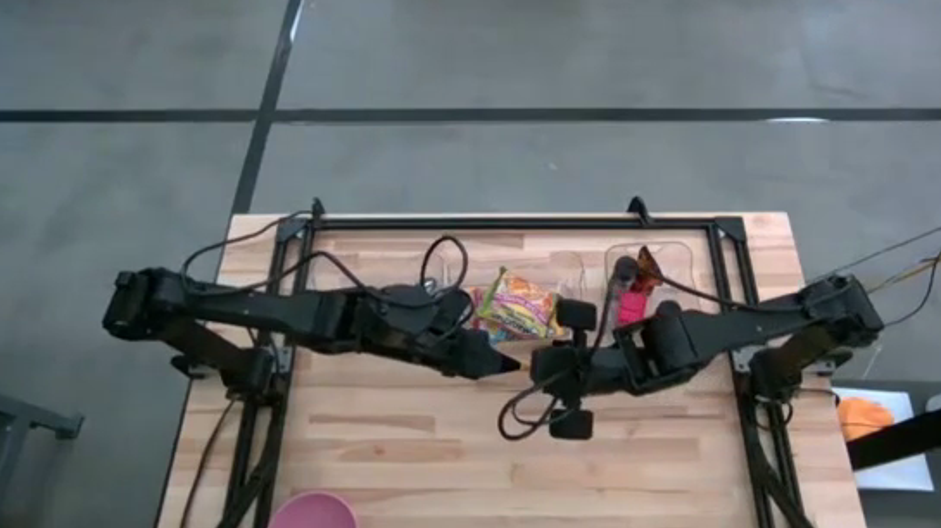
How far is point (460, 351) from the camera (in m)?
0.671
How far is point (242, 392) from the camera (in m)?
0.904
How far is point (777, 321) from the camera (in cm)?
61.1
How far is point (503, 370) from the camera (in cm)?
72.8
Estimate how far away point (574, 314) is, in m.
0.742
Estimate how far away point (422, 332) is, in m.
0.707
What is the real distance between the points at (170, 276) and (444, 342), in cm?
33.6
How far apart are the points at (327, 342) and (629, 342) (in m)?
0.355
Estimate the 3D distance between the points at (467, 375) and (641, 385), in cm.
20.1
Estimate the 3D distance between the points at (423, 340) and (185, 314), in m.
0.286
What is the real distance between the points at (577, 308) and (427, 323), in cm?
20.3
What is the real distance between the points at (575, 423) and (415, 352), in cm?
23.1
